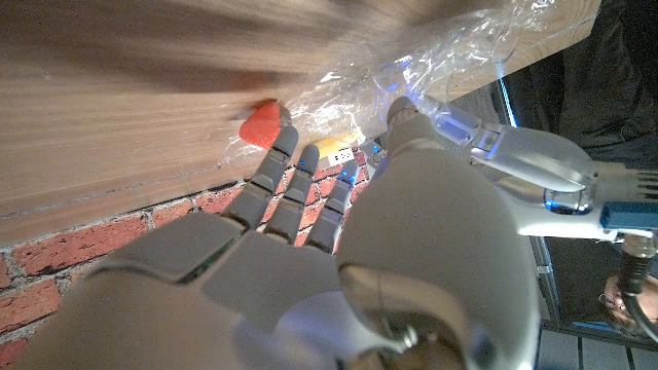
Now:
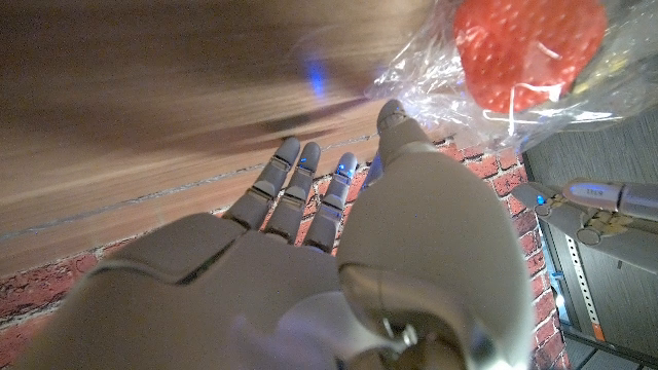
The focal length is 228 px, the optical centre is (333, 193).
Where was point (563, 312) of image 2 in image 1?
hidden
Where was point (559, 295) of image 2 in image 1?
hidden
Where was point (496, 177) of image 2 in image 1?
hidden
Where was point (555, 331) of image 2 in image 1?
hidden
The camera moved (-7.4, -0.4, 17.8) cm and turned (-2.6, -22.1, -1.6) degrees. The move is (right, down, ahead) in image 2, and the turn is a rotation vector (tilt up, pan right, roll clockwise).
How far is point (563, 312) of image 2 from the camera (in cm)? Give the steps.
Match in image 1: hidden, so can't triangulate
Estimated depth ≈ 173.0 cm
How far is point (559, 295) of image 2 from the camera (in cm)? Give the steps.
Match in image 1: hidden, so can't triangulate
Estimated depth ≈ 172.4 cm
